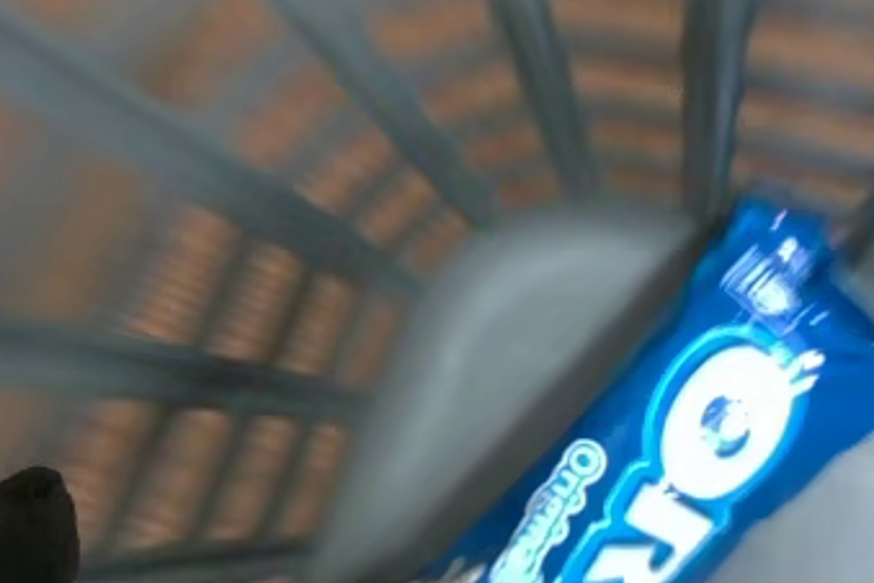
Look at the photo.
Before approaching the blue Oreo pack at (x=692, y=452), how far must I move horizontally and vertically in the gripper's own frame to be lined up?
right by 37 millimetres, down by 38 millimetres
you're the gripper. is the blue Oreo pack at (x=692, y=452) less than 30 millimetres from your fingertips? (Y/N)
N
